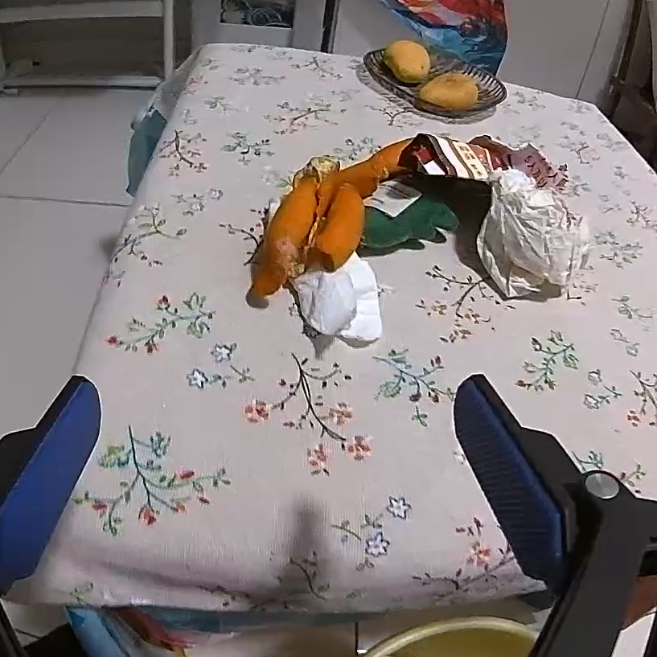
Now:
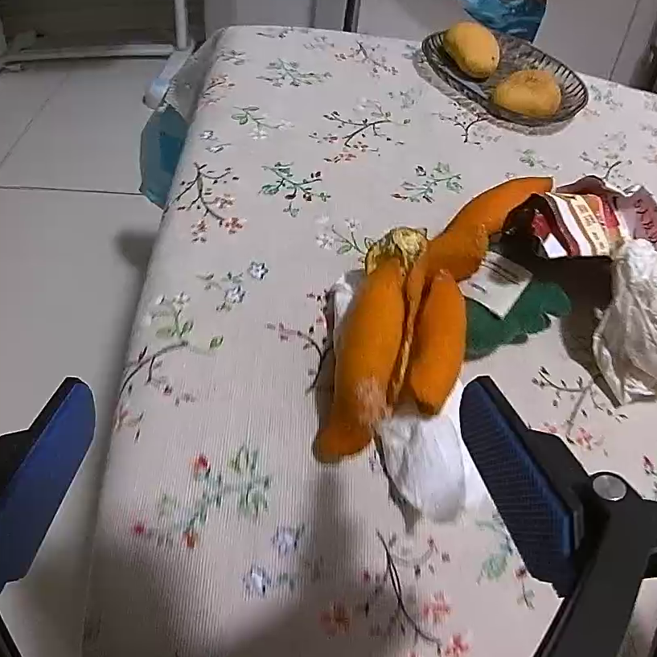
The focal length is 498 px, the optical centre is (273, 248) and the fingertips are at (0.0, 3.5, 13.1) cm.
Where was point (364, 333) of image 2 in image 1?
[284, 213]
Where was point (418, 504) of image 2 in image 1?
[322, 329]
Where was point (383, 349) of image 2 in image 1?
[298, 222]
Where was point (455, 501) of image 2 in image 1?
[348, 321]
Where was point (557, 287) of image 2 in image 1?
[445, 206]
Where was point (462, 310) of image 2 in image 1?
[361, 208]
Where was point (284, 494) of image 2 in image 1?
[222, 323]
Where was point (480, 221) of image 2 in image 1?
[382, 160]
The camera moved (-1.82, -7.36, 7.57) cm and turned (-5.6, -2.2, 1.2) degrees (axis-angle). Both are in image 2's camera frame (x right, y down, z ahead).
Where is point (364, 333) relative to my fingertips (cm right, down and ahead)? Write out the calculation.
Match in image 1: (284, 213)
Lens distortion: small
With the camera's turn undone = (284, 213) rotated by (5.6, 2.2, -1.2) degrees = (302, 163)
Shift in y = 163 - 333 = -170 px
Pixels from centre = 163 - 248 = -85 px
Depth = (focal length * move down - pixels from centre * move ahead) / shift = (498 * (-7.36) - (-85) * 7.57) / (-170) = (-3665.28 - (-643.45)) / (-170) = -3021.83 / (-170) = 17.8 cm
Right of the camera = (x - centre x) * depth / focal length = (364 - 273) * 17.8 / 498 = 3.3 cm
Down from the camera = (y - centre y) * depth / focal length = (333 - 248) * 17.8 / 498 = 3.0 cm
From the fingertips = (right, down, depth) - fingertips = (3.3, 3.0, 17.8) - (0.0, 3.5, 13.1) = (3.3, -0.5, 4.7) cm
Would closing now pinch that exact spot? no
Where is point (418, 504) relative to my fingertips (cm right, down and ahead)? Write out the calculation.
Match in image 1: (322, 329)
Lens distortion: too large to triangulate
Depth ~ 15.0 cm
Right of the camera ~ 5.0 cm
Down from the camera ~ 8.9 cm
From the fingertips = (right, down, depth) - fingertips = (5.0, 8.9, 15.0) - (0.0, 3.5, 13.1) = (5.0, 5.4, 1.9) cm
Would closing now pinch that exact spot? no
